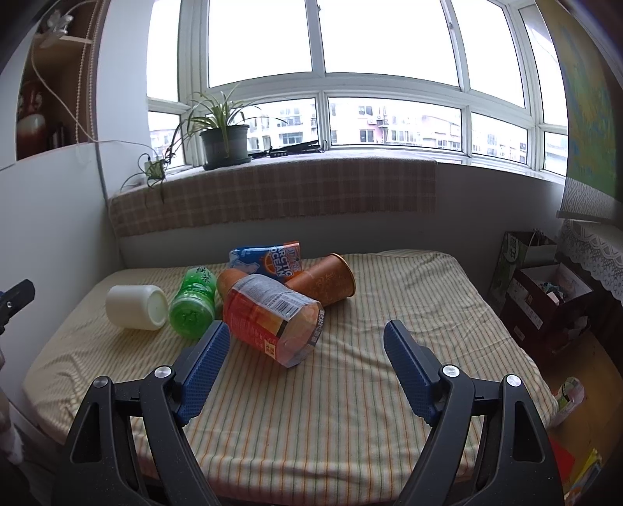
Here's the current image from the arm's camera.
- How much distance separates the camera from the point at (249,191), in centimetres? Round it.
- 53 centimetres
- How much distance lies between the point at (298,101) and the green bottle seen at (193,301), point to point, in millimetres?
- 1205 millimetres
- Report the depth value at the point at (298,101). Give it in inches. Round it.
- 43 inches
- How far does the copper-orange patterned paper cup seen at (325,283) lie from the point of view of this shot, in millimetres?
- 318 millimetres
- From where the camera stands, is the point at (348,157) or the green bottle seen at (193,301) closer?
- the green bottle seen at (193,301)
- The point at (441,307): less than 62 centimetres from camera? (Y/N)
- Y
